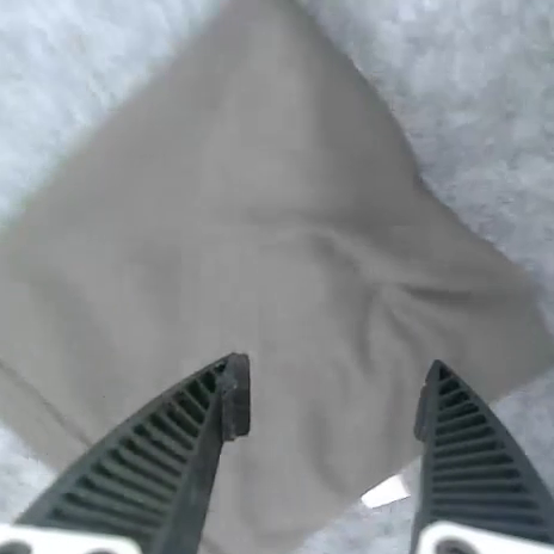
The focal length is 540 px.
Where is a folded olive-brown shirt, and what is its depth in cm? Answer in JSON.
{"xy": [242, 235], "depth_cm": 20.8}
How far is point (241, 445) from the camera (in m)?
0.226
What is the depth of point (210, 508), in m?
0.232
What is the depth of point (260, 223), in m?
0.207
